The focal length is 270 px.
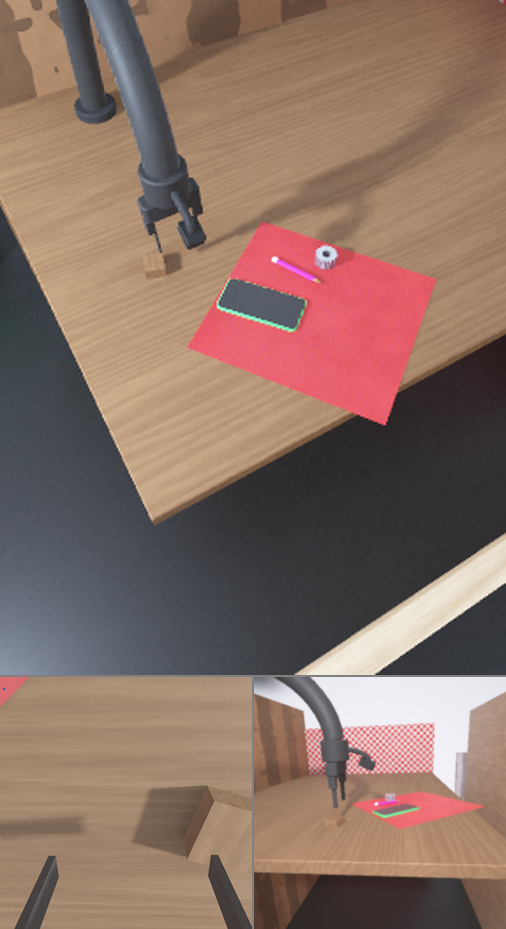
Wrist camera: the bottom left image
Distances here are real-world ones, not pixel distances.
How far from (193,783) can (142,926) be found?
0.12 meters

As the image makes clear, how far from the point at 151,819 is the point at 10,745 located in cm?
9.3

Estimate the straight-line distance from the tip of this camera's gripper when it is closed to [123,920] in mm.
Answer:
104

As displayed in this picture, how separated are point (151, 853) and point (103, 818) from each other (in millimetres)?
41

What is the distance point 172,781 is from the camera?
6.25 inches

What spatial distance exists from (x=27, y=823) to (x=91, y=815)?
0.140 ft

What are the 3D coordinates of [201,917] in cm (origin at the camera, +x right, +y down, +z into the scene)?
(5.8, 8.7, 20.4)

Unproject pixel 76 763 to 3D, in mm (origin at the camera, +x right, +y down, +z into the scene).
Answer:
(-29, -23, 159)

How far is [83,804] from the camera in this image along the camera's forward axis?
0.17m

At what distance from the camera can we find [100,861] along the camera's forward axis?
0.19 m

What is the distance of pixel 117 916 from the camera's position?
8.28 inches

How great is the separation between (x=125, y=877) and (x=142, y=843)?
3.1 centimetres

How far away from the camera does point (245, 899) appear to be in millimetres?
193

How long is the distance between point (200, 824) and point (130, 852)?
0.06 metres

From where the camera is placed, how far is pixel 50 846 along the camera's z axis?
18.7 cm

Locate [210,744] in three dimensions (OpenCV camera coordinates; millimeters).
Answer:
(46, -32, 147)

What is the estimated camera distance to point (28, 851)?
0.19m

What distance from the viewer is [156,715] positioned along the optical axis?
0.14m

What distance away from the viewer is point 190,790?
16.0cm
